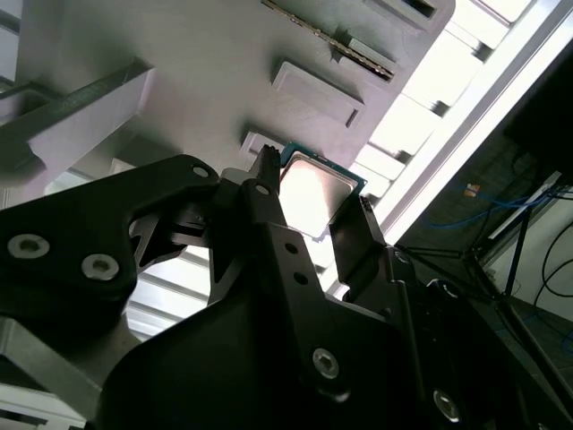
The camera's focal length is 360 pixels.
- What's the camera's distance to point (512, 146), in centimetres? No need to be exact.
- about 114 centimetres
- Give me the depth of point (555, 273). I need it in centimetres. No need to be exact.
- about 127 centimetres
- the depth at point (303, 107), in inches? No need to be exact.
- about 9 inches
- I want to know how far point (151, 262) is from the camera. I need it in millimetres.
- about 102 millimetres
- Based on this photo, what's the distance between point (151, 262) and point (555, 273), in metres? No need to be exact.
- about 1.56 metres
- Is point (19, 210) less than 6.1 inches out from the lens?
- yep
